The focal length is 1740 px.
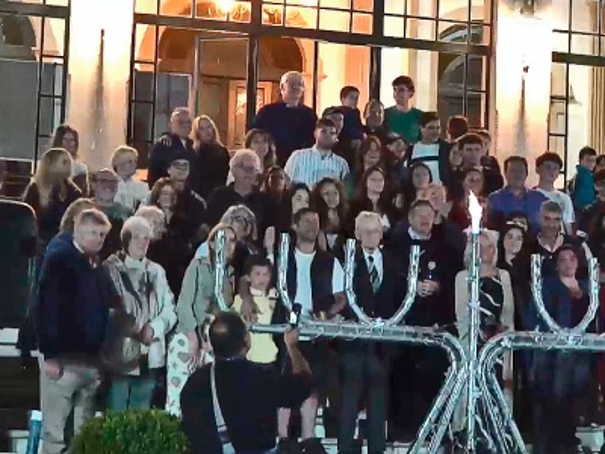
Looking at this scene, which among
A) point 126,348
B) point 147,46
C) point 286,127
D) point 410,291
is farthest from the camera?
point 147,46

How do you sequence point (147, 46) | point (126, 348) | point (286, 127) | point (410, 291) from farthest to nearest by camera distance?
point (147, 46) → point (286, 127) → point (126, 348) → point (410, 291)

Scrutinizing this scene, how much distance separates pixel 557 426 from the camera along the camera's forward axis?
12894mm

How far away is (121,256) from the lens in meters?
12.4

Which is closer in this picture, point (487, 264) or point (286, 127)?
point (487, 264)

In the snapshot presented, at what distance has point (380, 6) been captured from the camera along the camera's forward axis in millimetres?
20298

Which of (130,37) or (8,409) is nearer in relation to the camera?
(8,409)

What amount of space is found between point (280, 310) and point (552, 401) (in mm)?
2203

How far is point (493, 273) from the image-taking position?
12.7 meters

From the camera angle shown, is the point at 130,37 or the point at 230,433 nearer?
the point at 230,433

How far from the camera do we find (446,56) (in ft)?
66.8

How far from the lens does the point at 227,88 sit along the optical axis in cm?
2005

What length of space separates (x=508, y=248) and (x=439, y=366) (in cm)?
113

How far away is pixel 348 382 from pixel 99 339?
181cm

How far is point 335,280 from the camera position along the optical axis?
12842mm

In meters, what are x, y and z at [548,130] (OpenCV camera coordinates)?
(2.86, -1.12, 20.18)

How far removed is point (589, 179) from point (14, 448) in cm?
666

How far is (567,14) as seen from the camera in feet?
68.7

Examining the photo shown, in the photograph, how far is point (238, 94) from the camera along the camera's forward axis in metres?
20.1

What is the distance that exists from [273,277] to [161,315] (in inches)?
37.9

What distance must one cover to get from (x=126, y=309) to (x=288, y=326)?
160 inches

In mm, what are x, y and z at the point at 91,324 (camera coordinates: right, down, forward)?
(-1431, 662, 11804)

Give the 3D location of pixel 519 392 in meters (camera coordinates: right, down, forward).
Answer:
(1.69, 1.29, 13.48)
